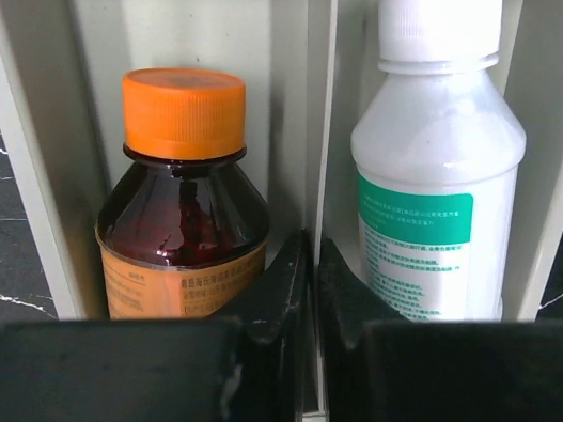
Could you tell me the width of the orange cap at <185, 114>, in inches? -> 1.1 inches
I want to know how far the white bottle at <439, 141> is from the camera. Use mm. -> 100 millimeters
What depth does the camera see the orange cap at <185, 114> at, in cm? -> 9.2 centimeters
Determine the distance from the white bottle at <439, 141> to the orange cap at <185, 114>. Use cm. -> 5.9 centimeters
